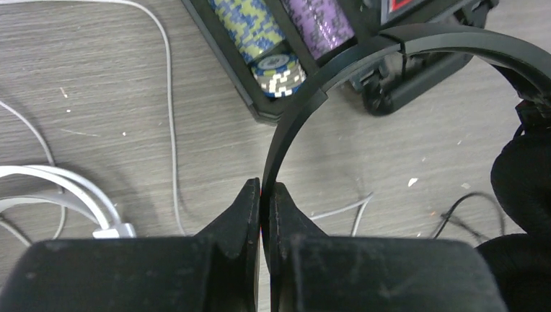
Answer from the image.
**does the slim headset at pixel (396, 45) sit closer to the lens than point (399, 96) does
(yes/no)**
Yes

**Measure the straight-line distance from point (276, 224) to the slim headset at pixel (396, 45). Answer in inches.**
Around 2.7in

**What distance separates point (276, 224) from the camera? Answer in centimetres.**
Around 9.3cm

